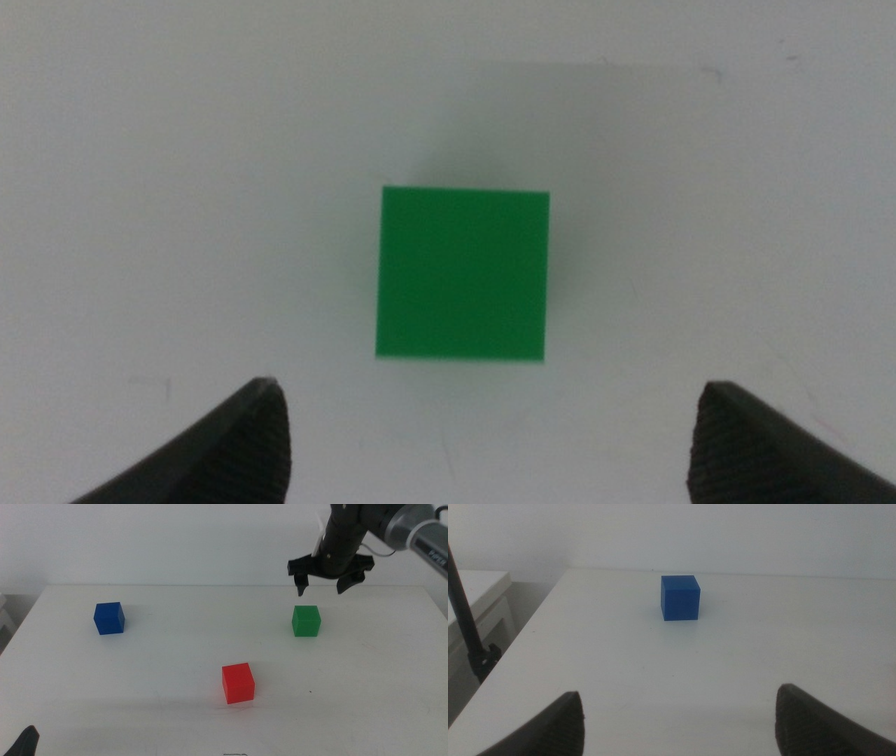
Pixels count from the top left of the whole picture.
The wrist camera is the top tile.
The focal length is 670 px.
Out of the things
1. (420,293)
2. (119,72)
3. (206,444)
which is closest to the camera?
(206,444)

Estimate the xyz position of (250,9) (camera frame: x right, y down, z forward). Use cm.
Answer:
(-7.1, -8.7, 24.1)

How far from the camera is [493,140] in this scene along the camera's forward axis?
244mm

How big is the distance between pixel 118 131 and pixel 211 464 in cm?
19.0

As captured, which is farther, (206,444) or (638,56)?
(638,56)

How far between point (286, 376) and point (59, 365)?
0.261 ft

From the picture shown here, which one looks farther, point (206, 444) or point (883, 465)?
point (883, 465)

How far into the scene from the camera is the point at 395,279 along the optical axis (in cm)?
19.0

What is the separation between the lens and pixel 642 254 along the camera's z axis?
0.24 m

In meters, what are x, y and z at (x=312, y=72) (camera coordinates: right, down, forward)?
(-0.049, -0.065, 0.242)

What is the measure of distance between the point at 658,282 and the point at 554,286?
3.7 centimetres

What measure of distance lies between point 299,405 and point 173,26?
0.468ft

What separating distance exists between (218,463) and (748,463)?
2.91 inches

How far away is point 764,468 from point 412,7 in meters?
0.20

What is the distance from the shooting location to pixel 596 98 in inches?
9.63

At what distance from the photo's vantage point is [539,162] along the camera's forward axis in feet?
0.80

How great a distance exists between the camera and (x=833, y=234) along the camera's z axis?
0.24 metres

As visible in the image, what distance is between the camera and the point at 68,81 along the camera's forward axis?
24.0 cm

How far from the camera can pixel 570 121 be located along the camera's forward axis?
0.802 feet

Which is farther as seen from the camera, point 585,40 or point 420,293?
point 585,40

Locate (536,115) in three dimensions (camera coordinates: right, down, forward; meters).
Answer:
(0.032, -0.050, 0.244)

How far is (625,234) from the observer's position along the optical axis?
0.24 meters

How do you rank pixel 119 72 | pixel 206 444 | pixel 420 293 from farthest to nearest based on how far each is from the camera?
pixel 119 72, pixel 420 293, pixel 206 444
